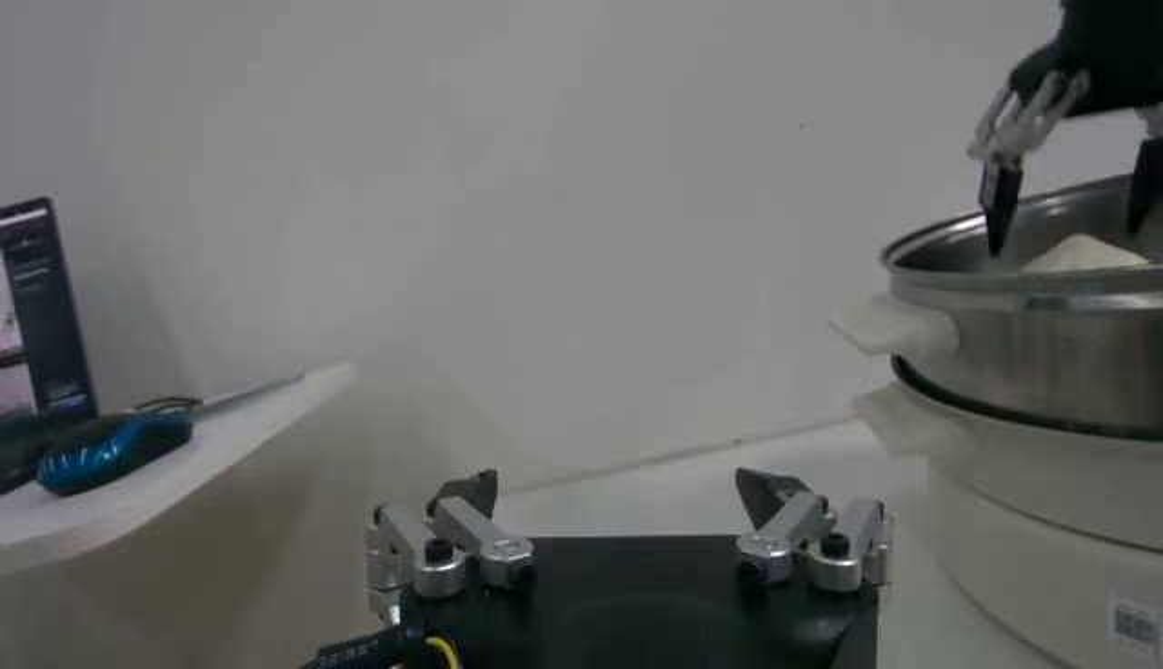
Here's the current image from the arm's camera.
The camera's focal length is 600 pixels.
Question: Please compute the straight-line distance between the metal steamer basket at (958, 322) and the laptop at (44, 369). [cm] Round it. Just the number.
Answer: 87

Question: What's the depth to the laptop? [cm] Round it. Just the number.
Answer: 66

